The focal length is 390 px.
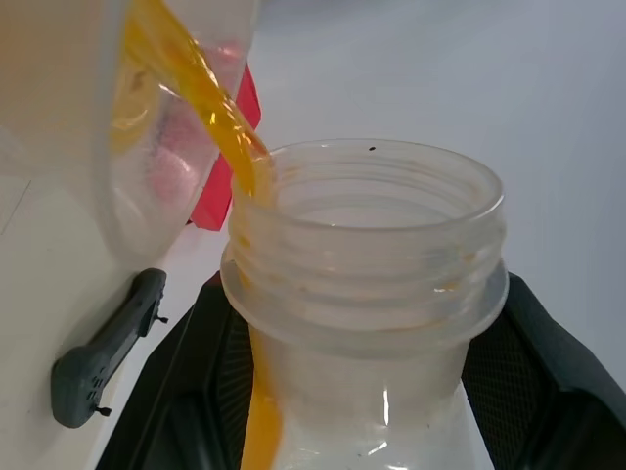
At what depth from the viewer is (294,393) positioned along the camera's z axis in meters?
0.077

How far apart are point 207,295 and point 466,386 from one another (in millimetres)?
56

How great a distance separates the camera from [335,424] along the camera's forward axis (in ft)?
0.267

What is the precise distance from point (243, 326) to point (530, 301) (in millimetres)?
52

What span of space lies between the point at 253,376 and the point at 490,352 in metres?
0.046

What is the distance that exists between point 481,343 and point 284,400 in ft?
0.135

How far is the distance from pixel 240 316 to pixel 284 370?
1.4 cm

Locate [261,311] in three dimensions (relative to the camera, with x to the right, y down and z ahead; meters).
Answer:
(-0.008, 0.014, 0.069)

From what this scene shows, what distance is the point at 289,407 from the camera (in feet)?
0.266

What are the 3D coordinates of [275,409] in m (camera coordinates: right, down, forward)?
(-0.007, 0.038, 0.083)

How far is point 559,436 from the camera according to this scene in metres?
0.060

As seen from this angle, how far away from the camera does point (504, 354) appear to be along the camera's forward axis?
0.224 feet

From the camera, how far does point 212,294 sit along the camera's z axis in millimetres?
72

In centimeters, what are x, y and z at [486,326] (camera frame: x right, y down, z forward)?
(3.2, 1.7, 7.0)

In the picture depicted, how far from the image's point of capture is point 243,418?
0.072m

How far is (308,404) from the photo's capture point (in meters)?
0.079

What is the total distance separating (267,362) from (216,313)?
15 millimetres

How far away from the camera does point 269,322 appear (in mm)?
68
